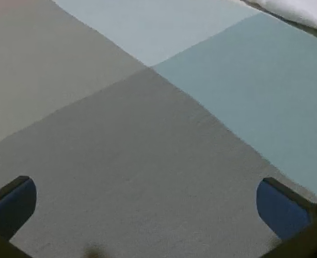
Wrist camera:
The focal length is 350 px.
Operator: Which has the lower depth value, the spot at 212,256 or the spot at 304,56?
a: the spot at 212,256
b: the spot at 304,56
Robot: a
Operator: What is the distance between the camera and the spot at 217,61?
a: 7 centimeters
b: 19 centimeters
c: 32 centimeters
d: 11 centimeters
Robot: c
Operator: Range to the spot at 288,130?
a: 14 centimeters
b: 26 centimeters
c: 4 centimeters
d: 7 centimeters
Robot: b
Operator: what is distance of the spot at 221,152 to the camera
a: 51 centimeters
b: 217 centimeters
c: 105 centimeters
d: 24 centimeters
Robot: d
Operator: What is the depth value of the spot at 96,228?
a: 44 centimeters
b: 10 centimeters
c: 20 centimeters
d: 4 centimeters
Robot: c
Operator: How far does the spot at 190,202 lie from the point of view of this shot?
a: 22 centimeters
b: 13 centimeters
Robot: a
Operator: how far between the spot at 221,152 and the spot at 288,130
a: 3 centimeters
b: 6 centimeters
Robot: b
